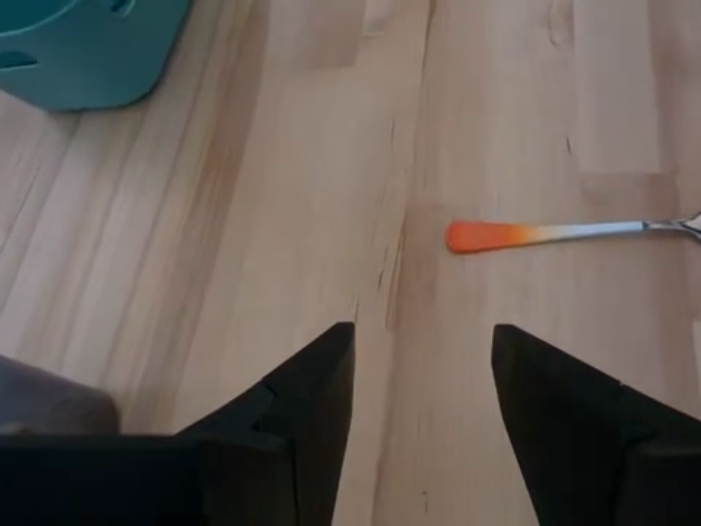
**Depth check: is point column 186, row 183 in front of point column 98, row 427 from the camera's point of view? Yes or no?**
no

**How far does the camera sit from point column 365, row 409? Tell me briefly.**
Around 0.228 meters.

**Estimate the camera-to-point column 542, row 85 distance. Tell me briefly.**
0.270 meters or so.

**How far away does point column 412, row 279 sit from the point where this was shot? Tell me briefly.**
0.247 meters, roughly.

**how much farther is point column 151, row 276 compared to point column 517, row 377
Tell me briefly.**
I'd say 0.206 meters.

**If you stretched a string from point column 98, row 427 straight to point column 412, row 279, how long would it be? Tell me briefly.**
I get 0.177 meters.

